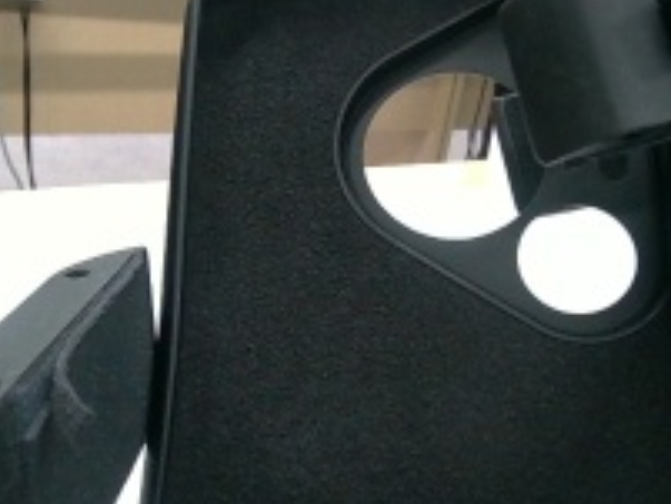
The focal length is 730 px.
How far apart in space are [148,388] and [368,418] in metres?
0.036

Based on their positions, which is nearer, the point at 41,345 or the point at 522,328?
the point at 41,345

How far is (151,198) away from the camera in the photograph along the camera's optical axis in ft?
1.646

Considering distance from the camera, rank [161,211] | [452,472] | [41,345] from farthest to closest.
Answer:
[161,211] > [452,472] > [41,345]

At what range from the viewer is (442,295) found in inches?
5.07

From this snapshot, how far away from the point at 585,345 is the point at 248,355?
0.058 meters

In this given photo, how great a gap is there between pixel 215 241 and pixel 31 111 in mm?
1530

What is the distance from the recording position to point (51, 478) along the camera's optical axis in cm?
7.8

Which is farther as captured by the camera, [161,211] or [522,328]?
[161,211]

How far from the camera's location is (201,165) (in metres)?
0.133

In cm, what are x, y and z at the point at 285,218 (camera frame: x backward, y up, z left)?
(-13.1, 0.6, 0.9)

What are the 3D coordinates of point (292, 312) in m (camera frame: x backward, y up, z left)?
(-0.127, -0.011, 0.007)

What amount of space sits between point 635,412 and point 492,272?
0.112ft

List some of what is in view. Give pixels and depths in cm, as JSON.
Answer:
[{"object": "black phone case", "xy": [392, 432], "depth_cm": 12.0}]

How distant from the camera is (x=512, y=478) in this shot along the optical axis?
0.384 ft

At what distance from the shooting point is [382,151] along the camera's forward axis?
1.955 m

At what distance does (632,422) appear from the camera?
0.383ft

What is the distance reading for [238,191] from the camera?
131mm
